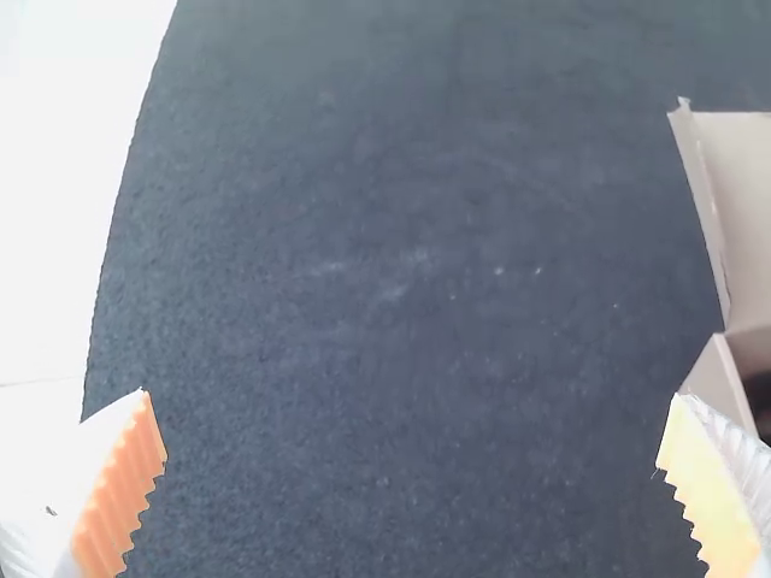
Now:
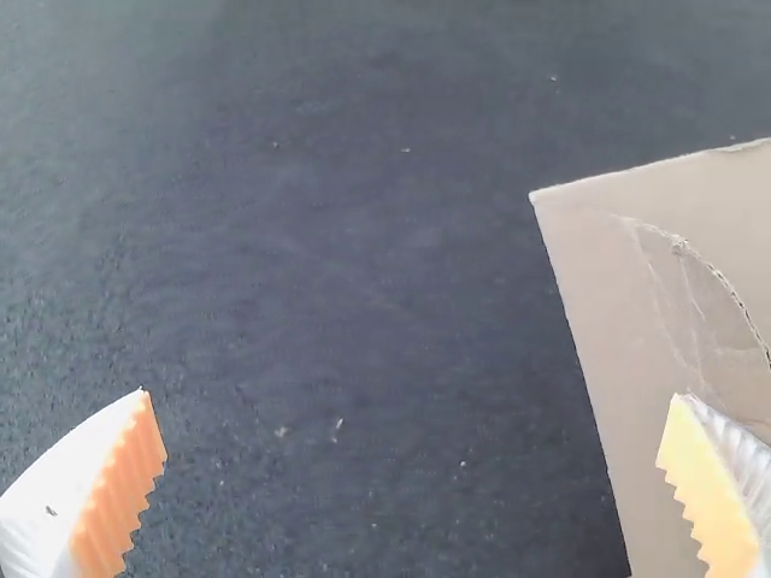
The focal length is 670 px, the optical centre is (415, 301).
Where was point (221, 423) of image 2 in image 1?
[456, 261]
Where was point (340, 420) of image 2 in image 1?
[538, 269]
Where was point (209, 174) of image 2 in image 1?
[452, 119]
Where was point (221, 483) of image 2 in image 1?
[452, 297]
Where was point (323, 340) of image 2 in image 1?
[530, 223]
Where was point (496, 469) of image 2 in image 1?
[636, 311]
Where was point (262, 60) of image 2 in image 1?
[486, 58]
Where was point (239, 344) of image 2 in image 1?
[472, 218]
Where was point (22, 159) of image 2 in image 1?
[292, 88]
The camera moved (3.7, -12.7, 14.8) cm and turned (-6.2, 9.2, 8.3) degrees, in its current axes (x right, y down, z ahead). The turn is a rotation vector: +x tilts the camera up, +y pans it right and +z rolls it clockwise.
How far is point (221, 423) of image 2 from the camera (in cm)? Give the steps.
Match in image 1: (456, 261)
Lens distortion: too large to triangulate
Depth ~ 28.6 cm
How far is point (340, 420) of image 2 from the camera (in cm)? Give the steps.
Match in image 1: (538, 269)
Lens distortion: small
Without the rotation = (538, 269) rotated by (6.2, -9.2, -8.3) degrees = (419, 187)
Disparity in y = 187 - 420 = -233 px
Pixels from centre = 187 - 301 = -114 px
Depth = (focal length * move down - pixels from centre * move ahead) / disparity = (670 * (-12.7) - (-114) * 14.8) / (-233) = (-8509 - (-1687.2)) / (-233) = -6821.8 / (-233) = 29.3 cm
